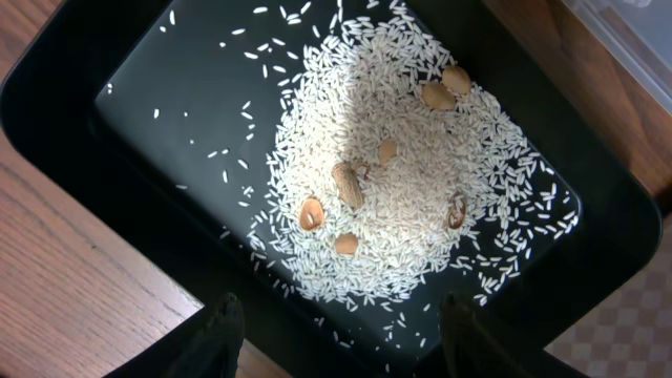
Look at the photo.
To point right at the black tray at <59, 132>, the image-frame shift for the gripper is up.
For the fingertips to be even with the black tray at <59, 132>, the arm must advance nine centimetres.
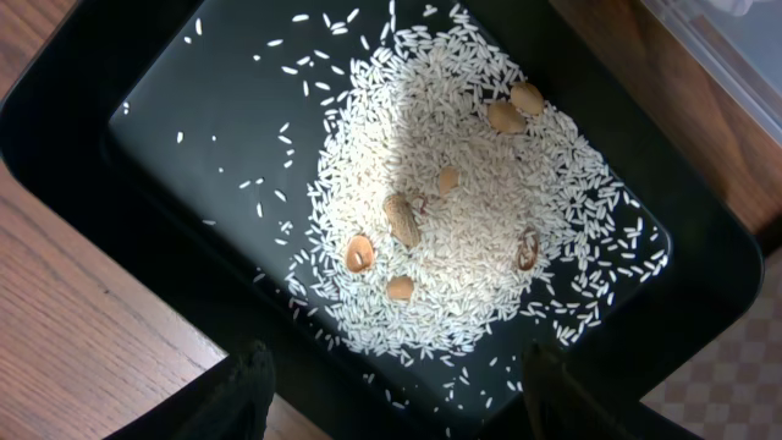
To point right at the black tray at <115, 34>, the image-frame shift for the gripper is up.
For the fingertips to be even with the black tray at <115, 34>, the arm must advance ten centimetres.
